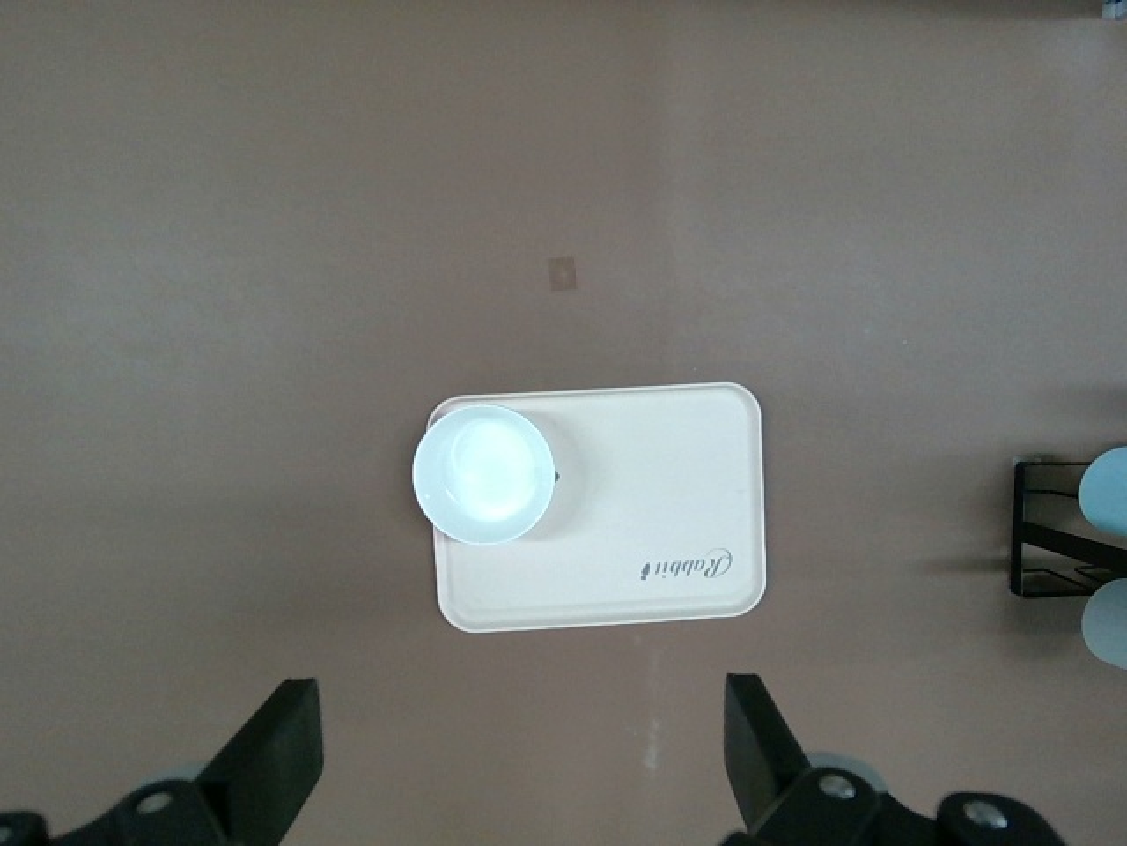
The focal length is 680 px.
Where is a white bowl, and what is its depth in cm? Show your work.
Pixel: (483, 474)
Opposite edges: (412, 474), (553, 474)
Span in pixels = 553 - 412 = 141 px
True span ~ 11.9 cm
Depth = focal length * true span / span in pixels = 680 * 11.9 / 141 = 57.4 cm
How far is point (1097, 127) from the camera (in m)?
0.624
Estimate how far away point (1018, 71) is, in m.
0.617
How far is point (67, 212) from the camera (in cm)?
59.7
